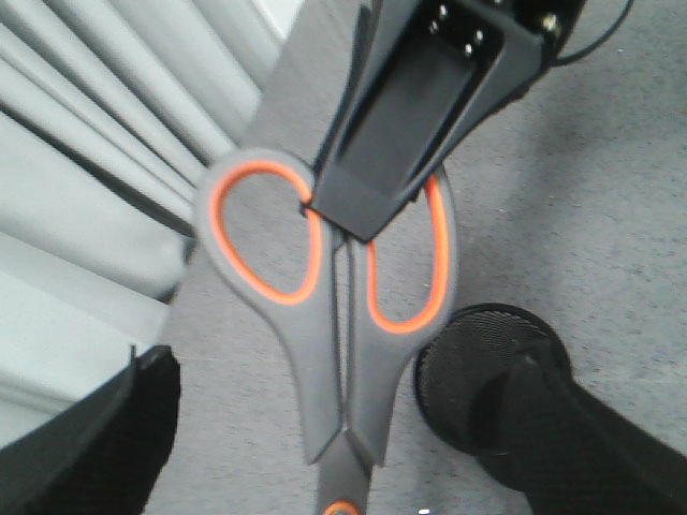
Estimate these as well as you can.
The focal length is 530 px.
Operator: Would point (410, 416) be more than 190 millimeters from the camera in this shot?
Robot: Yes.
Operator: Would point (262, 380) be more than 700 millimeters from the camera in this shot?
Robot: No.
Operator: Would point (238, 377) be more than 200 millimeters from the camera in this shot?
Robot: Yes.
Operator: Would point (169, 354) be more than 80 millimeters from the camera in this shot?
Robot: Yes.
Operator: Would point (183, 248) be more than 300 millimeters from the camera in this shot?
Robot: Yes.
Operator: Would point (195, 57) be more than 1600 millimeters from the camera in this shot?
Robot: No.
